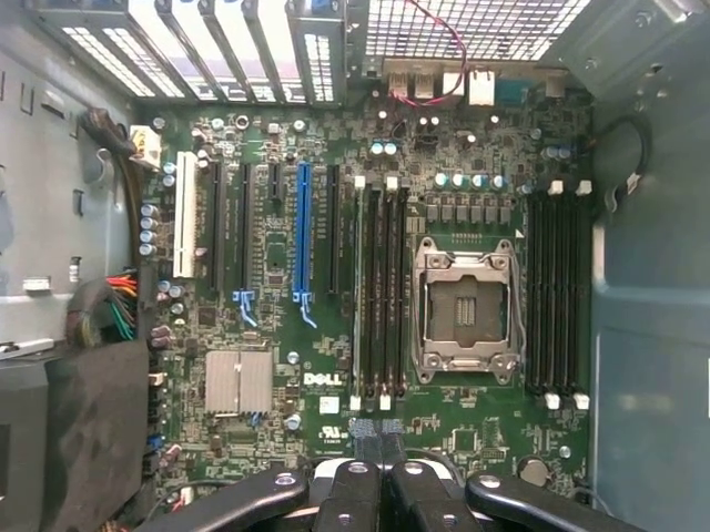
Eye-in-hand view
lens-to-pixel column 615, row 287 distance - 29.5 centimeters
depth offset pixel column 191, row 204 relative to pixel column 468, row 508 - 22.3 centimeters
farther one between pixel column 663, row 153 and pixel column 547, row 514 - Pixel column 663, row 153
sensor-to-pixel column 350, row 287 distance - 31.2 centimeters
